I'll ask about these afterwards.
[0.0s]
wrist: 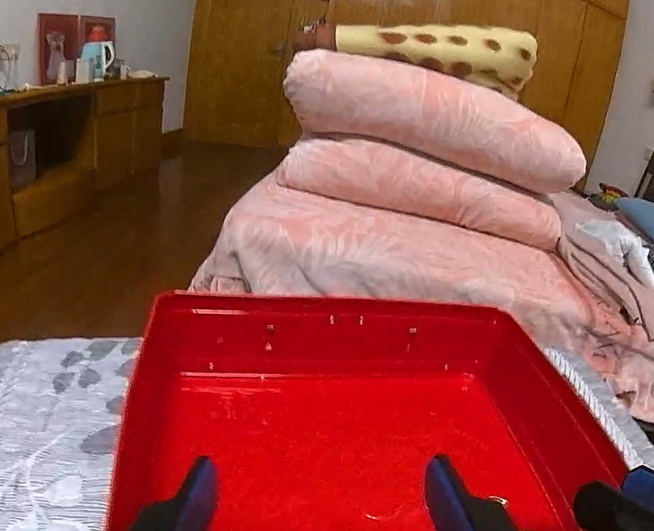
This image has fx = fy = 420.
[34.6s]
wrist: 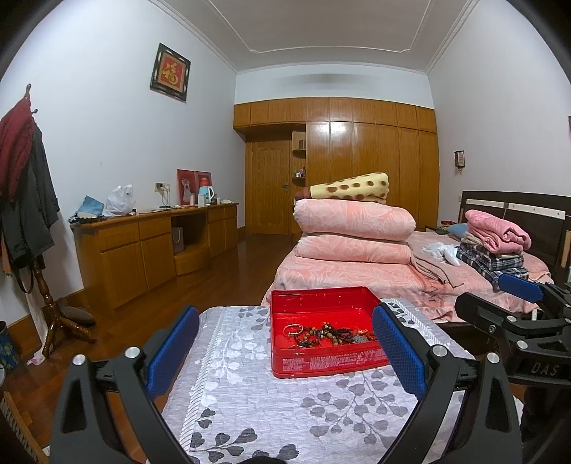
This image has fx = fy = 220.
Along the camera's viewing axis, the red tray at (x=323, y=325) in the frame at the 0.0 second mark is 0.3 m out.
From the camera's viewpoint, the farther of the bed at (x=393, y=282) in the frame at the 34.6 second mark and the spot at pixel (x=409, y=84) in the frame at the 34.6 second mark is the spot at pixel (x=409, y=84) in the frame at the 34.6 second mark.
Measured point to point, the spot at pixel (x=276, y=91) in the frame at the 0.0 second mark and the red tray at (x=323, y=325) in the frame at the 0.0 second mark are 3.6 m apart.
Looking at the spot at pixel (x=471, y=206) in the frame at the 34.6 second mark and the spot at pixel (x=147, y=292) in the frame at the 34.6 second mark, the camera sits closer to the spot at pixel (x=147, y=292) in the frame at the 34.6 second mark.
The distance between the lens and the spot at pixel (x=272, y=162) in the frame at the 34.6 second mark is 3.9 m.
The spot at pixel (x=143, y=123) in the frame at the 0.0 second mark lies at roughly 2.3 m from the camera.
